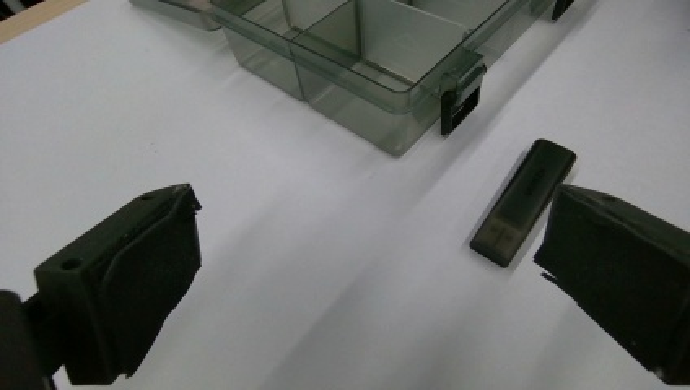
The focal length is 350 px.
[request] depth from camera for point column 305, row 257
[reply] About 14.6 centimetres
[request] Depth of the little black stick at column 523, row 200 from the viewer?
[reply] About 14.1 centimetres
[request] Work out how far point column 516, row 280 is from the camera's viewpoint.
[reply] About 13.2 centimetres
